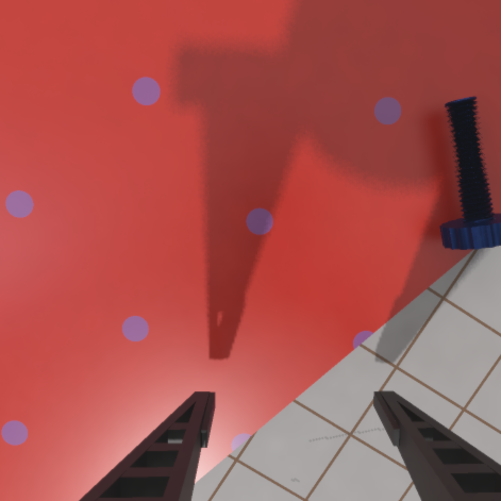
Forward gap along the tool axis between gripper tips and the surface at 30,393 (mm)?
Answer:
12 mm
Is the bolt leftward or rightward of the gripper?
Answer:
right
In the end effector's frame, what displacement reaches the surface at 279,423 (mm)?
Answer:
left: 4 mm / down: 13 mm / forward: 10 mm
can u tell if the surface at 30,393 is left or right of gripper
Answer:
left
